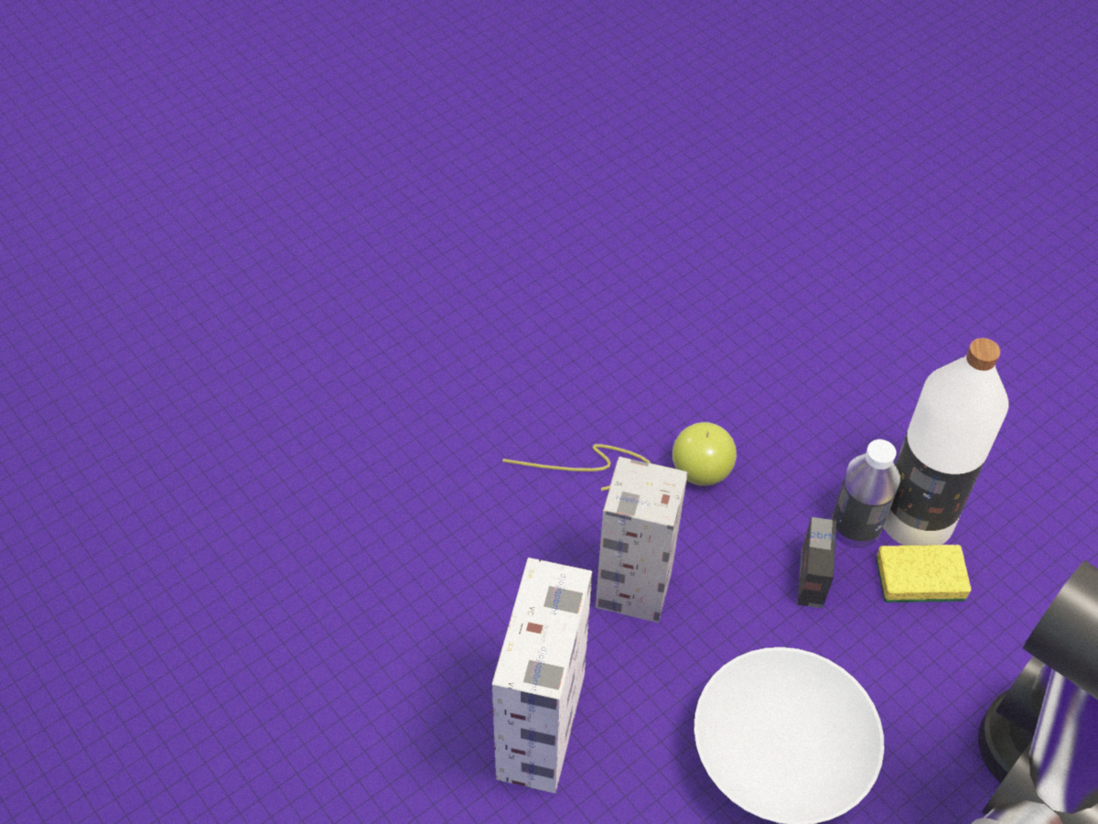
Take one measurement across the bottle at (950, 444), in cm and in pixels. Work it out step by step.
Physical size ~ 8.5 cm
Edge pixels: (909, 426), (985, 459)
Apparent size = sqrt((985 - 909)**2 + (459 - 426)**2) = 83 px
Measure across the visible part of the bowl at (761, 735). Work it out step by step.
Physical size ~ 19.0 cm
Edge pixels: (695, 735), (882, 735)
Apparent size = 882 - 695 = 187 px
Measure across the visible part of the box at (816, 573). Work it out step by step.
Physical size ~ 9.9 cm
Edge pixels: (814, 606), (820, 518)
Apparent size = sqrt((820 - 814)**2 + (606 - 518)**2) = 88 px
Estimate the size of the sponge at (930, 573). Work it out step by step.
Physical size ~ 9.9 cm
Edge pixels: (879, 574), (966, 573)
Apparent size = sqrt((966 - 879)**2 + (574 - 573)**2) = 87 px
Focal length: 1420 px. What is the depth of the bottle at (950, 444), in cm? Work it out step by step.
Depth = focal length * physical size / apparent size = 1420 * 8.5 / 83 = 145.4 cm
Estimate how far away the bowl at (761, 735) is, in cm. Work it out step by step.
Depth = focal length * physical size / apparent size = 1420 * 19.0 / 187 = 144.3 cm
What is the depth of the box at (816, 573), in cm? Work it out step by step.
Depth = focal length * physical size / apparent size = 1420 * 9.9 / 88 = 159.8 cm
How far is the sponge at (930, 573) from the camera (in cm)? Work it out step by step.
Depth = focal length * physical size / apparent size = 1420 * 9.9 / 87 = 161.6 cm
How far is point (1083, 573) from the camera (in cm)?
112.2
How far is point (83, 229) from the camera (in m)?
1.93
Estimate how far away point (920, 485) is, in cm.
155.3
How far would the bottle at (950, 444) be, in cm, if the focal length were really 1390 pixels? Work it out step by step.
Depth = focal length * physical size / apparent size = 1390 * 8.5 / 83 = 142.3 cm
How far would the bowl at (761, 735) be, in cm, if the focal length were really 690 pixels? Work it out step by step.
Depth = focal length * physical size / apparent size = 690 * 19.0 / 187 = 70.1 cm
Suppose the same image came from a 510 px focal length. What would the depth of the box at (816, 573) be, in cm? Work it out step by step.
Depth = focal length * physical size / apparent size = 510 * 9.9 / 88 = 57.4 cm
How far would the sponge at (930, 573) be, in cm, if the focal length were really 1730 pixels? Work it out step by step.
Depth = focal length * physical size / apparent size = 1730 * 9.9 / 87 = 196.9 cm
